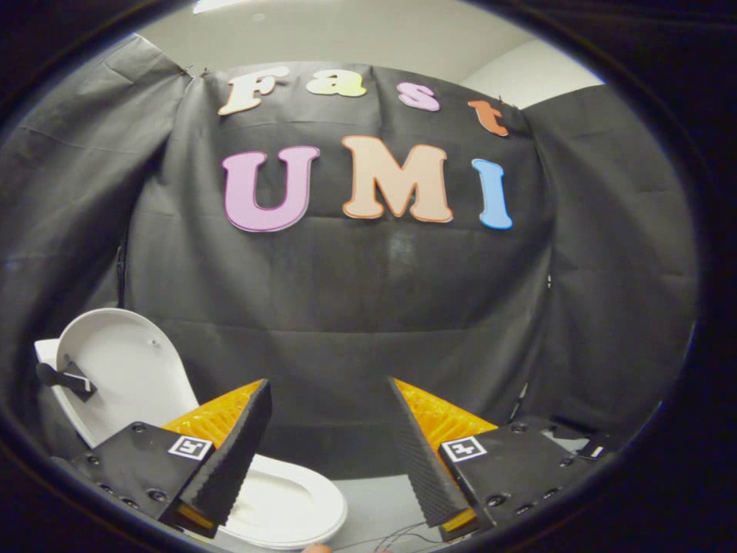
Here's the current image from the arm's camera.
### i need the depth for the spot at pixel (512, 221)
Measure in millimeters.
744

### what is distance of the spot at pixel (473, 269) to the camera
Measure in millimeters.
701

### Kindly provide the distance between the spot at pixel (346, 329) and the spot at pixel (256, 127). Measure in millimeters.
775

### Is the gap between the camera and the spot at pixel (256, 127) smaller than 1000 millimeters? (yes/no)
Yes

### How far away does the spot at pixel (358, 318) sit from the point where this was shot in millimeters?
649

### Could you estimate how far the spot at pixel (346, 329) is from the camera in millimeters?
642

### What is the direct line distance between the spot at pixel (364, 200) and the spot at pixel (473, 269) in millimeters?
384

